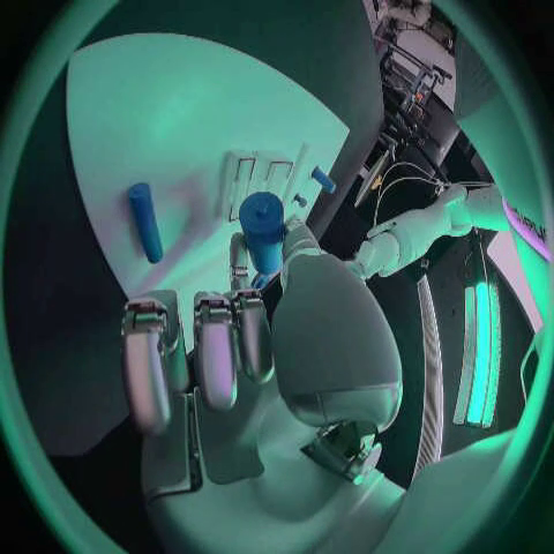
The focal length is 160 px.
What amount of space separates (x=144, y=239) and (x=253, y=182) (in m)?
0.102

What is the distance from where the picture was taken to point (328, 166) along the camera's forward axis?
11.04 inches

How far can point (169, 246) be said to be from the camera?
0.397 feet

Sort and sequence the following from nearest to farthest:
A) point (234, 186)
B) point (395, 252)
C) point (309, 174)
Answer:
point (234, 186)
point (309, 174)
point (395, 252)

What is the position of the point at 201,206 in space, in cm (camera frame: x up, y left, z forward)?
(5.1, 6.4, 12.5)

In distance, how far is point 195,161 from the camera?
94mm

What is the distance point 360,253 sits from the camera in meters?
0.348

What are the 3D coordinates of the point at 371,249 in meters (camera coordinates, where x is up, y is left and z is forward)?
(0.052, -0.243, 0.337)

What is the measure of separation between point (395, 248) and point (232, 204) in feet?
1.310

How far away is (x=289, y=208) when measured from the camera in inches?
10.00

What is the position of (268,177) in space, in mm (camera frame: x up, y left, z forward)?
(80, 5, 144)

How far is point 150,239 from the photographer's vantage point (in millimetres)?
87

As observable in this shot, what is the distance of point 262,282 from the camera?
37.1 cm

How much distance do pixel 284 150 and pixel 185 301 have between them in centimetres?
19.9

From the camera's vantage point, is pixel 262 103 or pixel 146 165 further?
pixel 262 103

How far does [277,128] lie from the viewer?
13.0 centimetres

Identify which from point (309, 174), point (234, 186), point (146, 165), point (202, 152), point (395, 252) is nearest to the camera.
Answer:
point (146, 165)

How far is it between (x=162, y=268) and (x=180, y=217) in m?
0.046

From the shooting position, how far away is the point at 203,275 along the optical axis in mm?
191

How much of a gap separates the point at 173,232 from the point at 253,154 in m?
0.091

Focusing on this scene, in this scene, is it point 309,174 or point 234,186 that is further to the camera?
point 309,174

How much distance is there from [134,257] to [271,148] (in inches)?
6.08

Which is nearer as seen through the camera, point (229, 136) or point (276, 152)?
point (229, 136)
